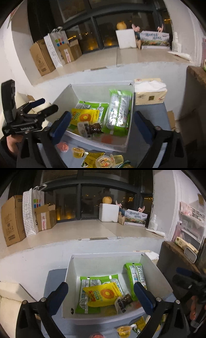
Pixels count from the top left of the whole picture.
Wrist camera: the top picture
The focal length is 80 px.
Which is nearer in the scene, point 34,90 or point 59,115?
point 59,115

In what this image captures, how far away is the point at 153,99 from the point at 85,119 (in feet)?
0.91

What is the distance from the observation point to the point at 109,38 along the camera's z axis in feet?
2.47

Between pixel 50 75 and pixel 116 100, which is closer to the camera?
pixel 116 100

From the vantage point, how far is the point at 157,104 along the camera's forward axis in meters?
0.28

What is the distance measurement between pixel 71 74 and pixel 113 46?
0.60 meters

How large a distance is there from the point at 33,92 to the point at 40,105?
197 mm

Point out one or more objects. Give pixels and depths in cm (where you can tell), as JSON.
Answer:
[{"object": "yellow jelly cup", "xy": [77, 152], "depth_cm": 18.3}, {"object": "pink cup", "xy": [63, 146], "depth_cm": 22.8}, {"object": "tissue pack", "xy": [149, 94], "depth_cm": 25.3}, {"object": "cartoon-lid cup", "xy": [104, 163]}]

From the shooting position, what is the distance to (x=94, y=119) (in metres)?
0.29

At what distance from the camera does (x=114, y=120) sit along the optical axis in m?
0.24

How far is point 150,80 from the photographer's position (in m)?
0.26

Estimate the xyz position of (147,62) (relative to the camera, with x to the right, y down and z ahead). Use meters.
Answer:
(0.226, -0.136, 0.328)

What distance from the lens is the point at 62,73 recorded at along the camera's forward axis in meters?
0.51

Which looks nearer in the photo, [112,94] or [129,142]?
[129,142]

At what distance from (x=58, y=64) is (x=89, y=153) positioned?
827mm

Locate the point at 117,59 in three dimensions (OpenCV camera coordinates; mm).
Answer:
(95, -171, 430)

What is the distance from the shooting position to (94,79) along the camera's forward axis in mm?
442

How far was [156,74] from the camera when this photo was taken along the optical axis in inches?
13.52
